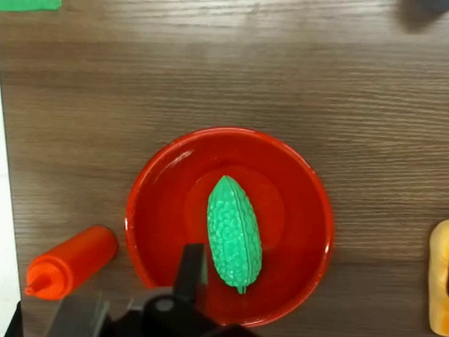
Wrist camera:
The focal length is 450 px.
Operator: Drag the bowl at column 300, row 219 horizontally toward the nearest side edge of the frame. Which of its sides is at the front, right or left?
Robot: Right
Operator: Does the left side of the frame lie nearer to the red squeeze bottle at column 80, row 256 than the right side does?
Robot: Yes
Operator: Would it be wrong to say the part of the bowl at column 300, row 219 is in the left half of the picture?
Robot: Yes
